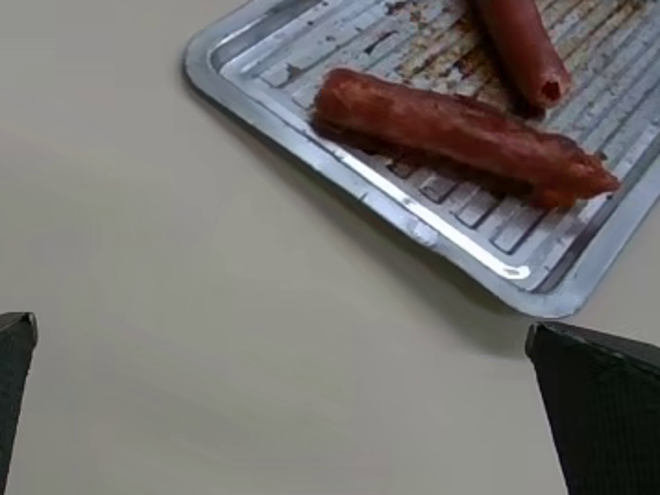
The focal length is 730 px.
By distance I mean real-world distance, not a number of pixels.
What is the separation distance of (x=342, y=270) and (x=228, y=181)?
4.0 centimetres

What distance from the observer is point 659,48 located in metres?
0.288

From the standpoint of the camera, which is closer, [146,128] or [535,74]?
[146,128]

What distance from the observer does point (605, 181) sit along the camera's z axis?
8.53 inches

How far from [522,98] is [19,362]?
8.23 inches

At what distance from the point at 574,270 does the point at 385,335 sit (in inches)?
2.31

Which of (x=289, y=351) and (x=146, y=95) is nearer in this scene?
(x=289, y=351)

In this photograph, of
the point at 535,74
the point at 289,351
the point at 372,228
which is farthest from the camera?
the point at 535,74

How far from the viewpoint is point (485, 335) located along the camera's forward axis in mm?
190

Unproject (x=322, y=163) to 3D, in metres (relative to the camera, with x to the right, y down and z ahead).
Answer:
(-0.003, -0.024, 0.211)

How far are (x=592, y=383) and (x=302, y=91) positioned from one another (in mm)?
163

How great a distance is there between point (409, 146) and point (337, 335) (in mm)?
71

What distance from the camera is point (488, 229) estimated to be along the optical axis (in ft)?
0.703

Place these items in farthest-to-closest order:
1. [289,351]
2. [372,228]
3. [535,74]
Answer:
[535,74] → [372,228] → [289,351]

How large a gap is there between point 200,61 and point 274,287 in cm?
8.1

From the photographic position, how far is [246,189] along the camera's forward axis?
0.655 ft

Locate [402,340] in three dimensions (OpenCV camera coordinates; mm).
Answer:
(17, 23, 183)

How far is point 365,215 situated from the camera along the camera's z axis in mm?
206

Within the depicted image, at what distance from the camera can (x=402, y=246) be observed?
7.92 inches

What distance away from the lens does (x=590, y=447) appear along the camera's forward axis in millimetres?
88

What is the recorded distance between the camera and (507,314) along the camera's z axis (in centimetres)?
19.7

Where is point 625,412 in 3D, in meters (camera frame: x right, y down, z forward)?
(0.031, 0.018, 0.081)

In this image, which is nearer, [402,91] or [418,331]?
[418,331]
